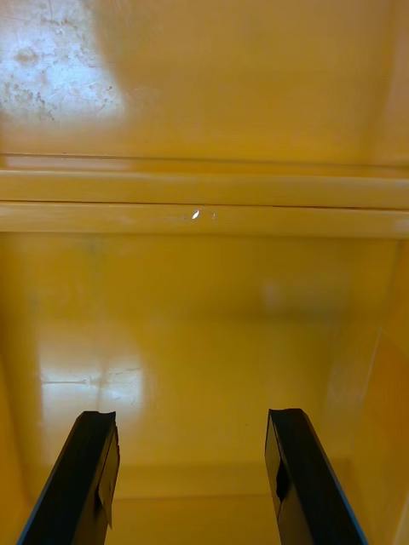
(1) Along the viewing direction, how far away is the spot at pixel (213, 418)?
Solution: Looks like 288 millimeters.
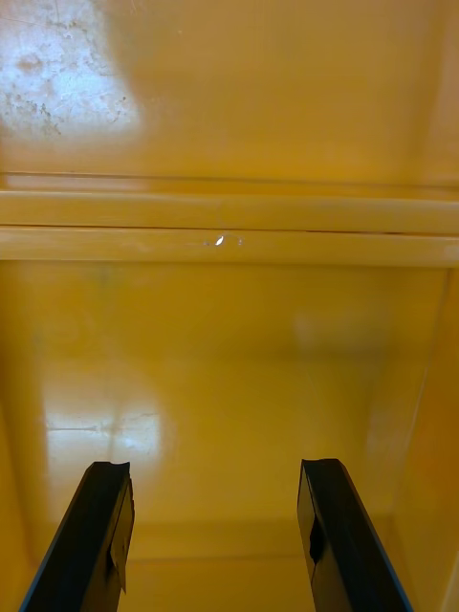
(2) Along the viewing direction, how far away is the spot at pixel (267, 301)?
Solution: Looks like 246 millimeters.
